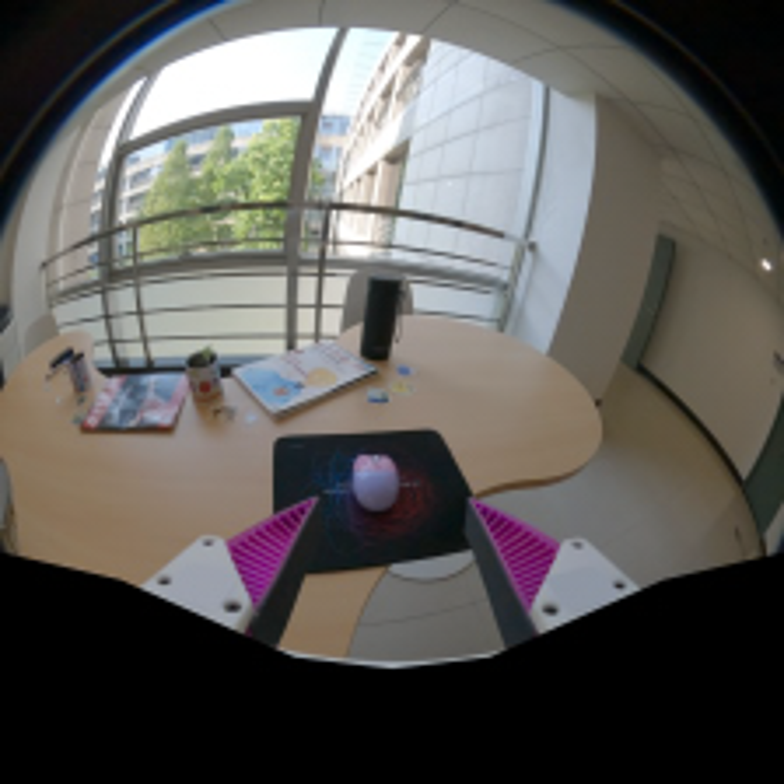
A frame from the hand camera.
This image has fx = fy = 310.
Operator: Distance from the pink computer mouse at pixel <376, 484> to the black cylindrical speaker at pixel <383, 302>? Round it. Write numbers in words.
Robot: Forty-five centimetres
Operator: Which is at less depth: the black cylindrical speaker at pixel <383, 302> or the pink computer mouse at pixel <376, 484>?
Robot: The pink computer mouse
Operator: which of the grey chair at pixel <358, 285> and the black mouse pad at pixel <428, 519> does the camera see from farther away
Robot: The grey chair
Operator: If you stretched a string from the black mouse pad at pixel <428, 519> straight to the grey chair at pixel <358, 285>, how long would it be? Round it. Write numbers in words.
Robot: One hundred twenty-three centimetres
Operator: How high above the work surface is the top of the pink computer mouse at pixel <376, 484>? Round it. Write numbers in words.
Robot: Five centimetres
